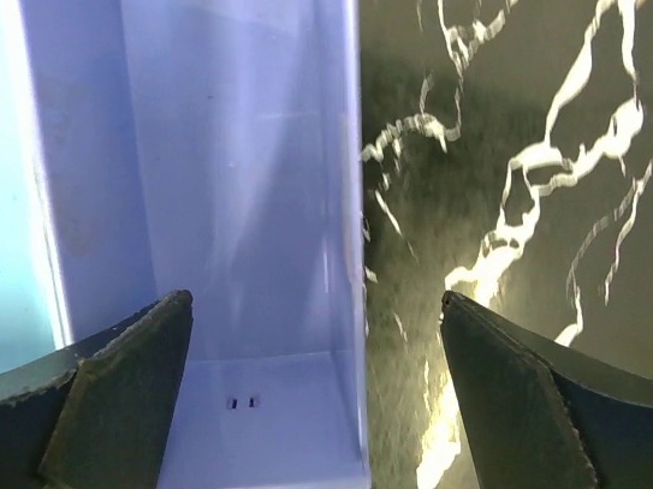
**Question:** From where this photo was taken, how far away is the point at x=19, y=463? No need to be exact.
**Answer:** 7 cm.

**Question:** For the log: distance between the point at x=558, y=107 and the point at x=237, y=359? No need to be exact.
**Answer:** 16 cm.

**Question:** In this image, is the point at x=505, y=326 over 22 cm away from the camera? Answer yes or no.
**Answer:** No.

**Question:** depth of the point at x=558, y=107
No need to be exact.
**Answer:** 18 cm.

**Question:** Compute the depth of the point at x=546, y=131 in camera coordinates. No need to be exact.
**Answer:** 18 cm.

**Question:** Compute the depth of the point at x=550, y=227 in camera coordinates. No need to be exact.
**Answer:** 19 cm.

